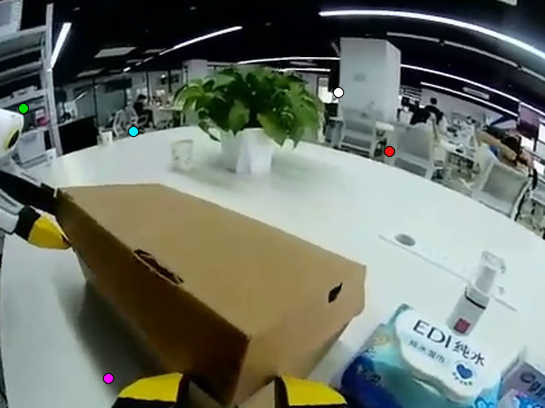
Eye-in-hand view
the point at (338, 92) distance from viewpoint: 5.4 m
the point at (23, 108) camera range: 1.6 m
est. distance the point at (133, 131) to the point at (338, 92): 4.4 m
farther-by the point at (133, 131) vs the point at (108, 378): 4.8 m
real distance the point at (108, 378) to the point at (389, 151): 3.0 m
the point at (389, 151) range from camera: 2.7 m
